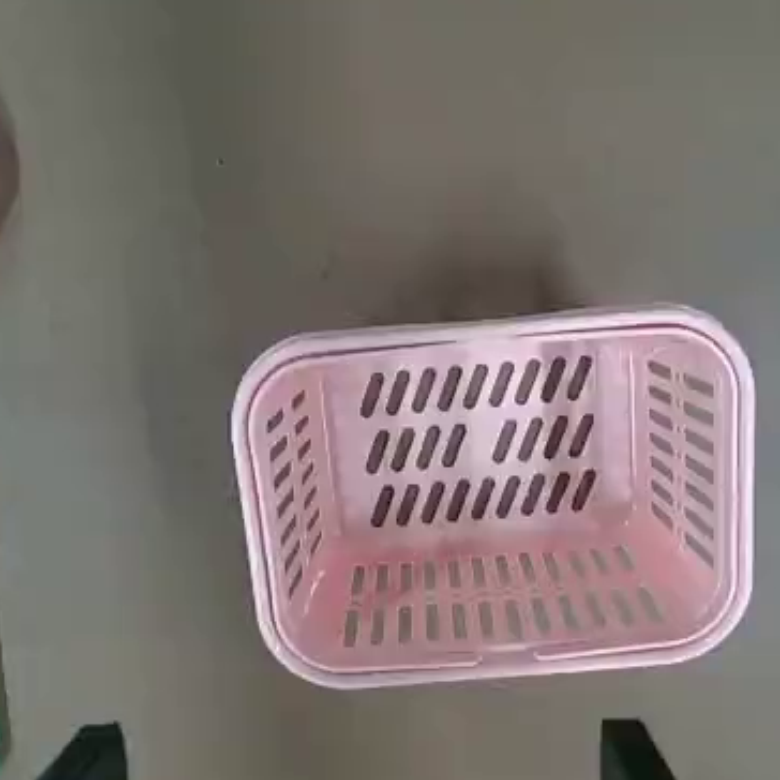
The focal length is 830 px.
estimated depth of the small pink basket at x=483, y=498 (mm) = 606
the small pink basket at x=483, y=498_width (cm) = 27.6
